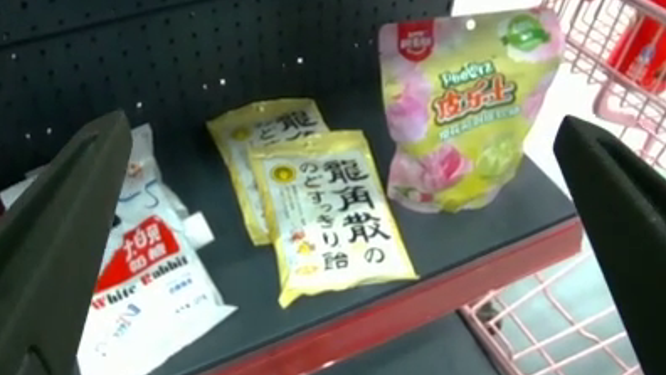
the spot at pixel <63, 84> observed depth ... 548 millimetres
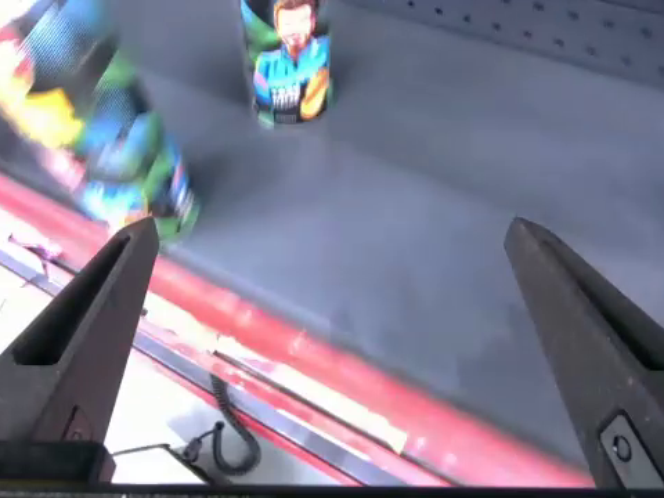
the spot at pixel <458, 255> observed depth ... 301 millimetres
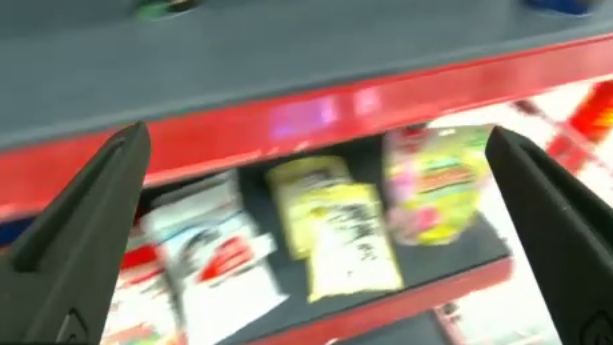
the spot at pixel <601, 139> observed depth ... 640 millimetres
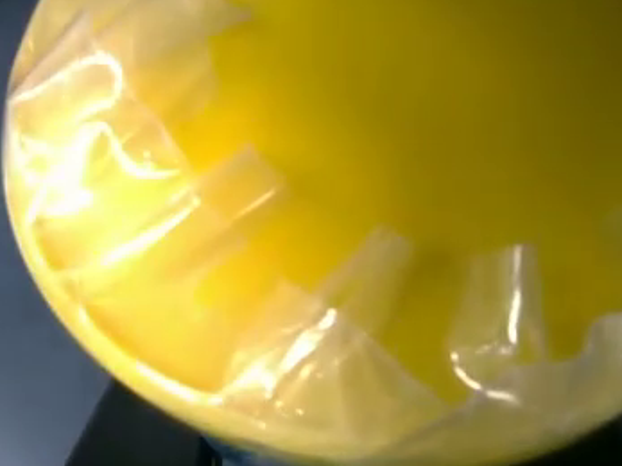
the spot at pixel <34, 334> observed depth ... 259 millimetres
